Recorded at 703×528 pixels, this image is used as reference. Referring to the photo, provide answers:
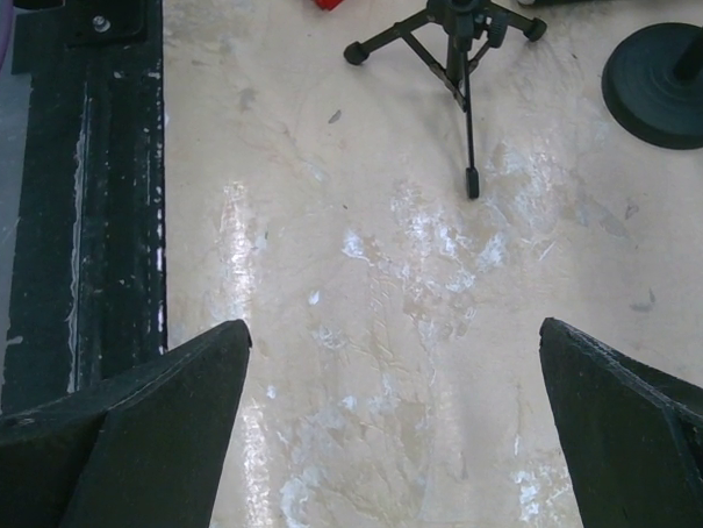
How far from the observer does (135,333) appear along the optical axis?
371 mm

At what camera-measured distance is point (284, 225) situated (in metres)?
0.387

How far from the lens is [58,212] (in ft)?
1.338

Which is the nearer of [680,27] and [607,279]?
[607,279]

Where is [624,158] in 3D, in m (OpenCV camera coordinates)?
(0.208, -0.080, 0.366)

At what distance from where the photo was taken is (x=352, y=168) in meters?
0.394

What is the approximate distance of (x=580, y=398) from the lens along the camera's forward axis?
0.377 ft

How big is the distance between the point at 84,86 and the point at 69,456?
0.459 m

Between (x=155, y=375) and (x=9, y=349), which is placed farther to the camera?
(x=9, y=349)

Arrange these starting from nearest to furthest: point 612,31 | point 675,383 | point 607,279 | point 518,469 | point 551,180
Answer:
point 675,383 < point 518,469 < point 607,279 < point 551,180 < point 612,31

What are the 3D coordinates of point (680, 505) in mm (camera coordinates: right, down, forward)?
(53, 39, 75)

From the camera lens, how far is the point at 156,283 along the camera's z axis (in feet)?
1.256

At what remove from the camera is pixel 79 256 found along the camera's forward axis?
393 millimetres

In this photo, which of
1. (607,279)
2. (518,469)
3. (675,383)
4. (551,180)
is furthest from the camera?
(551,180)

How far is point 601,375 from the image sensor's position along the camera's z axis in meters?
0.104

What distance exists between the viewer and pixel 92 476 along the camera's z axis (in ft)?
0.231

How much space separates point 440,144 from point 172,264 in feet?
0.732

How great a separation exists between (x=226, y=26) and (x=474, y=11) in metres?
0.242

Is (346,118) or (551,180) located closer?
(551,180)

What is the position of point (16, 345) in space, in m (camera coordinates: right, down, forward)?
(-0.236, 0.058, 0.376)

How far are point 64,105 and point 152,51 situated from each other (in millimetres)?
85

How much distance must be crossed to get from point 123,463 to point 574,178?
36.4 cm

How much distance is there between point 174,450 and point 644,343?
1.060 feet
